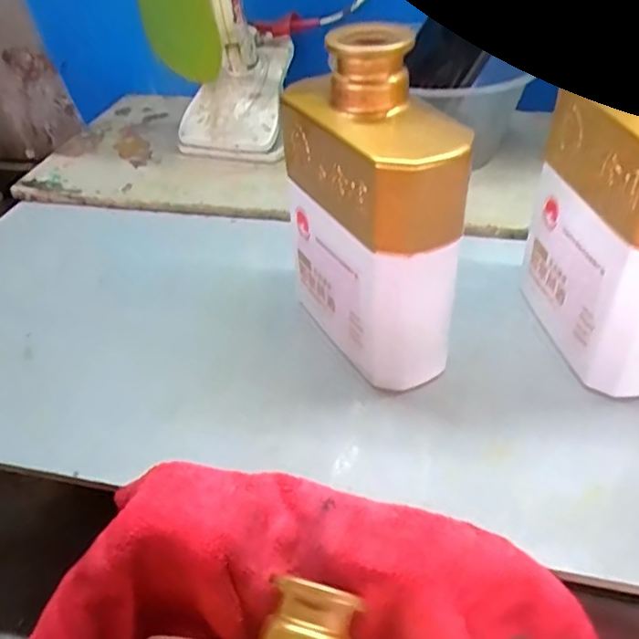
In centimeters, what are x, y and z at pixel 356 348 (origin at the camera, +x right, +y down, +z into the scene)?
(2.0, 1.5, 31.4)

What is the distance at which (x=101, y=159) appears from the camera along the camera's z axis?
0.51 m

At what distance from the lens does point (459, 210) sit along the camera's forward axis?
26.1cm

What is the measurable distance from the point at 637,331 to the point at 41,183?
44.5 centimetres

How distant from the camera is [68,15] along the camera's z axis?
607 millimetres

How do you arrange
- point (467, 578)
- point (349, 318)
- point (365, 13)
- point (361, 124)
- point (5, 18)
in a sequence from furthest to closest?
point (5, 18), point (365, 13), point (349, 318), point (361, 124), point (467, 578)

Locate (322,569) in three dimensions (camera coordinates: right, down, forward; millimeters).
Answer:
(1, 99, 236)

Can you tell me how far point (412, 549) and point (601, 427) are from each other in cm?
13.8

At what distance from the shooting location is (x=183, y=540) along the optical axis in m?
0.24

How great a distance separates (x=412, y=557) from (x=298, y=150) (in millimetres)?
188

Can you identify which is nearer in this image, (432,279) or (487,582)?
(487,582)

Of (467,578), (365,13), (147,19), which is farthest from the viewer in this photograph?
(365,13)

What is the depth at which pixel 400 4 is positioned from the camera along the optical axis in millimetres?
495

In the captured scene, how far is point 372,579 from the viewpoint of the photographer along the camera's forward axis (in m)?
0.23

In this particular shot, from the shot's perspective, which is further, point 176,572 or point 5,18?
point 5,18

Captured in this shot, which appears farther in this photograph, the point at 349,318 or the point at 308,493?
the point at 349,318

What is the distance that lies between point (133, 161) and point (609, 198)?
1.251 ft

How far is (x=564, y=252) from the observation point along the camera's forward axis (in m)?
0.32

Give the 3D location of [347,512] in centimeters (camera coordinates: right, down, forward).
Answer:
(1.1, 7.8, 24.0)

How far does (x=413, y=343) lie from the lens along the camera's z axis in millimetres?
294

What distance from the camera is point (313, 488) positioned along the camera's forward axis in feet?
0.82

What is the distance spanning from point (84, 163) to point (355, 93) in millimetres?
331

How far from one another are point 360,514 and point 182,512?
0.239 ft
